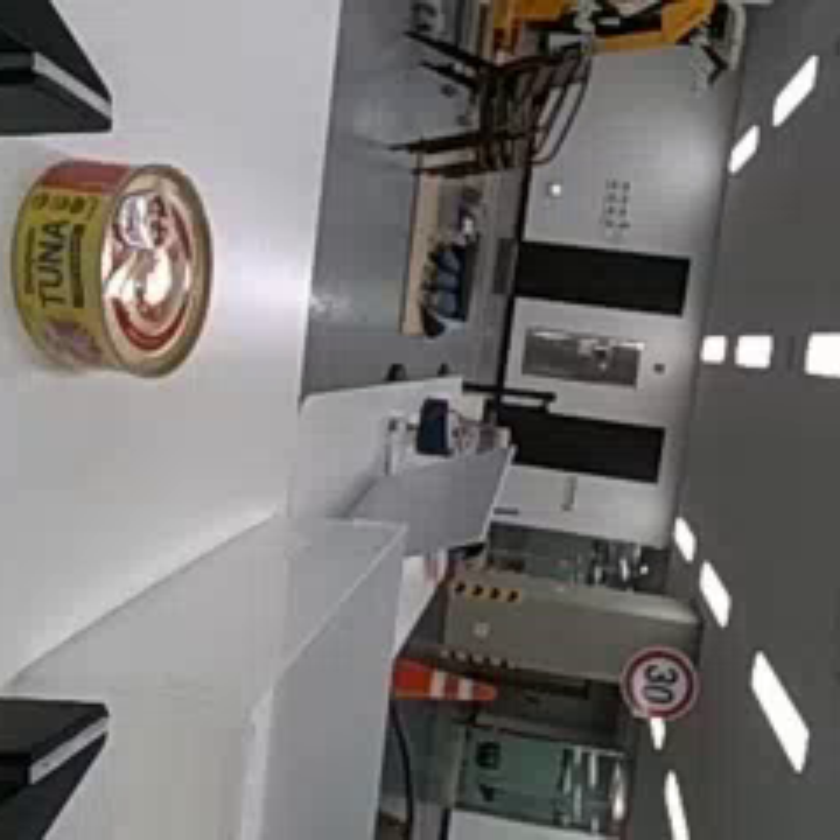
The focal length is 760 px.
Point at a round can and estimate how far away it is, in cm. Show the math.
Pixel: (110, 257)
Edge pixels: (113, 166), (113, 369)
Apparent span = 369 − 166 = 203 px
Real span ≈ 6.9 cm
Distance = focal length × real span / apparent span = 760 × 6.9 / 203 = 25.8 cm
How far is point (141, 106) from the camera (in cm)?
33.0
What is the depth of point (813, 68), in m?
6.589
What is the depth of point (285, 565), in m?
0.417
